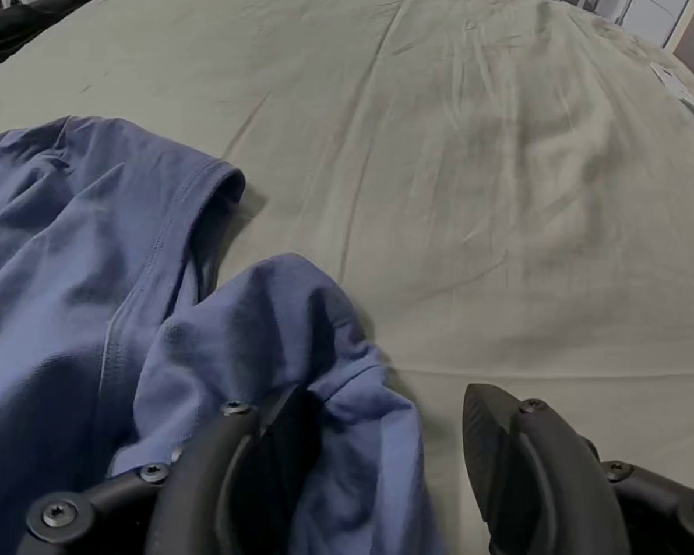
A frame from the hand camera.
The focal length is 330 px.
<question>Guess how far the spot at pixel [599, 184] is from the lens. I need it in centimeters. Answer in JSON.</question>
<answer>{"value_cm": 15.7}</answer>
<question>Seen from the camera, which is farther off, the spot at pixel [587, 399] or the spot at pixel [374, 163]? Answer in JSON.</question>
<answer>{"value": "spot at pixel [374, 163]"}</answer>
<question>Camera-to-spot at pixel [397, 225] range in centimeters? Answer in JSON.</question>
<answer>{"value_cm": 14.2}</answer>
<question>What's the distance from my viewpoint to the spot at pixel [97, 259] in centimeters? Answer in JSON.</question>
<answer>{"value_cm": 12.7}</answer>
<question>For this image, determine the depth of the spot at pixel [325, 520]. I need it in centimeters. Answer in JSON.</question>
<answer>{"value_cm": 9.3}</answer>
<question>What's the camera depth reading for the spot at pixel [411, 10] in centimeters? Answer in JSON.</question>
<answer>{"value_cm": 27.7}</answer>
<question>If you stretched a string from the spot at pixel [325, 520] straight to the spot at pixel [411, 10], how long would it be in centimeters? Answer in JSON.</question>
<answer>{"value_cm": 42.1}</answer>
